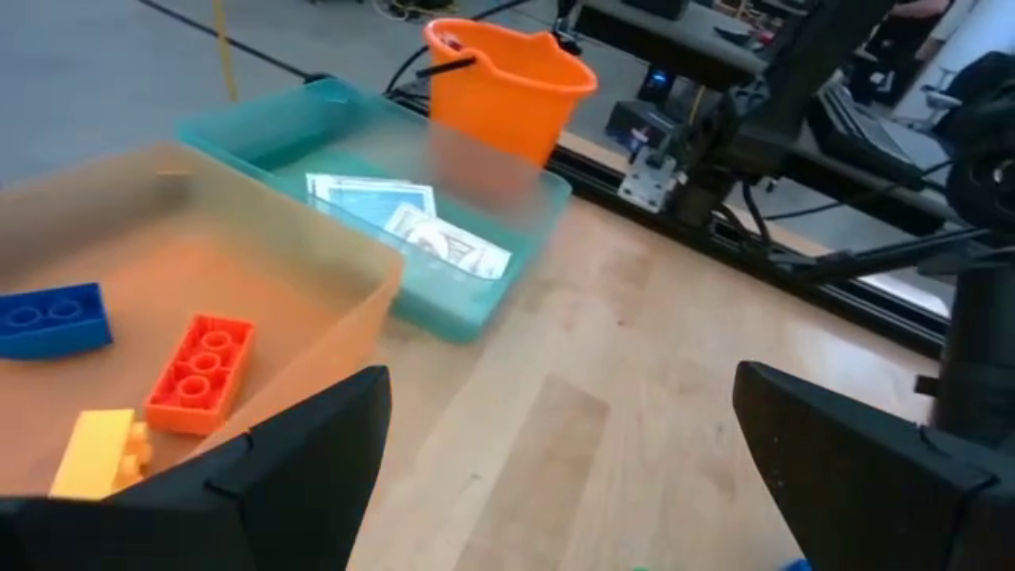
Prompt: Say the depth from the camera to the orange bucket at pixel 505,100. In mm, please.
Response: about 434 millimetres

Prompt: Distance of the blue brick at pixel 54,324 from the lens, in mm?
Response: about 257 millimetres

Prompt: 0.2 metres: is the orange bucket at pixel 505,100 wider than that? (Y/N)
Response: N

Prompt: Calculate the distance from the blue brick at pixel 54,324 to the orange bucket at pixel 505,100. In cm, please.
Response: about 33.7 centimetres

